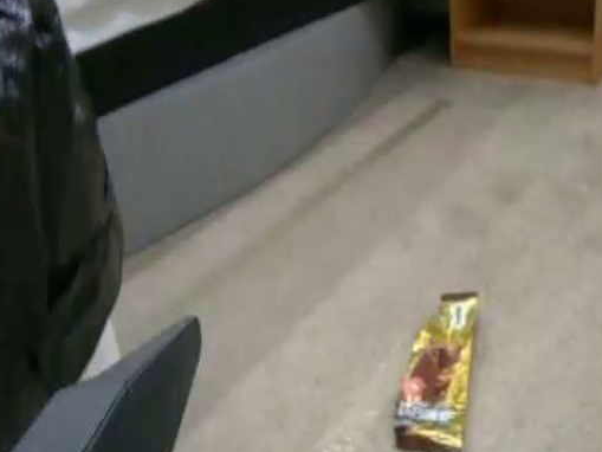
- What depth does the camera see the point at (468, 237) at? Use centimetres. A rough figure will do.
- 88 cm
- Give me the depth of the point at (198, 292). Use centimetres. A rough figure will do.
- 88 cm
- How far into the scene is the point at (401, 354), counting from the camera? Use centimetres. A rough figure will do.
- 69 cm
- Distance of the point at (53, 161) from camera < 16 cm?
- no
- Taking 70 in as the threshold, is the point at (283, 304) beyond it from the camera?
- no
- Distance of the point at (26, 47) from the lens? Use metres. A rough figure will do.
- 0.32 m
